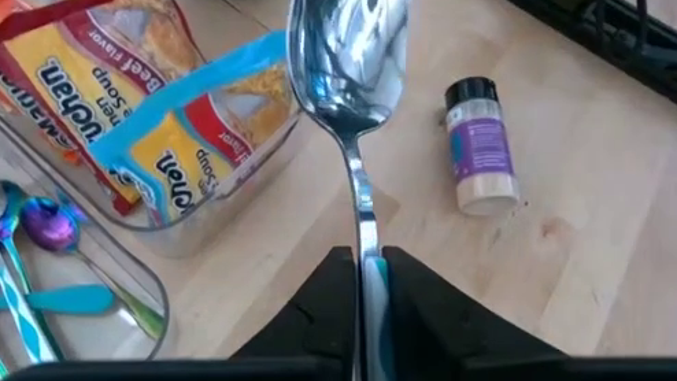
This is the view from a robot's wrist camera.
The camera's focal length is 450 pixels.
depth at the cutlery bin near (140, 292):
30.7 centimeters.
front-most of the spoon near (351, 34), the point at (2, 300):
The spoon near (351, 34).
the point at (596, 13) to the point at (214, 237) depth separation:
13.7 centimeters.
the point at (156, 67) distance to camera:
29.0 centimeters.
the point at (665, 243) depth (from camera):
40.3 centimeters.
